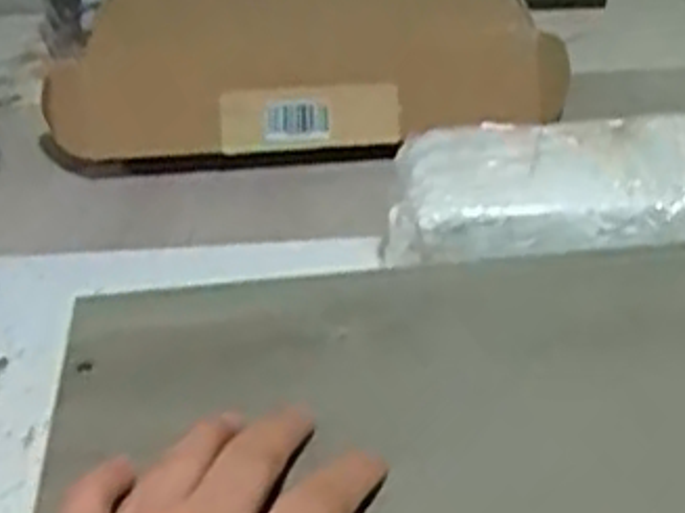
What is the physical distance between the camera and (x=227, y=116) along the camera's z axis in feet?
3.19

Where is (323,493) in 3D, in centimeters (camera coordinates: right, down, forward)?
(-0.6, 7.2, 36.6)

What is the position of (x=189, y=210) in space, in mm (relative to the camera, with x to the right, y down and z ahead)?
(-126, -38, 995)

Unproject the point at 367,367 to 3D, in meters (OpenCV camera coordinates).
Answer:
(0.009, 0.041, 0.447)

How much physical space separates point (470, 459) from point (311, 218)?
0.70 meters

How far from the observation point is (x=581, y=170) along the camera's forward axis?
0.70 m

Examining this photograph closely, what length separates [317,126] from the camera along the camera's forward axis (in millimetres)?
958

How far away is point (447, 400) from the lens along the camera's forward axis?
16.56 inches

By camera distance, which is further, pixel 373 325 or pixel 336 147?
pixel 336 147

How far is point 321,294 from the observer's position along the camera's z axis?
48.6 cm

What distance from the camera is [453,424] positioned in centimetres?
41.2

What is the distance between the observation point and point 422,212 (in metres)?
0.69

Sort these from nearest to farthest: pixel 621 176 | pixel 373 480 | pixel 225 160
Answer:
pixel 373 480 → pixel 621 176 → pixel 225 160

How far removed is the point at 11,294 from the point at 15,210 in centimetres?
16.0

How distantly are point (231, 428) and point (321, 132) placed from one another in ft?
1.87

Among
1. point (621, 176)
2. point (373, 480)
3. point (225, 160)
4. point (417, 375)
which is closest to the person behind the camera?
point (373, 480)

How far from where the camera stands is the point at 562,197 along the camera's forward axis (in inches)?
27.15

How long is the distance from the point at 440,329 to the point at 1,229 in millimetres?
577

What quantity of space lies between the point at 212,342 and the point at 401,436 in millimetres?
94

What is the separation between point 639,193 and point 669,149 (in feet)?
0.15

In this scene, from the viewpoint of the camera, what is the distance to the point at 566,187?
2.277 ft

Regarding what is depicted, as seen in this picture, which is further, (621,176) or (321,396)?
(621,176)
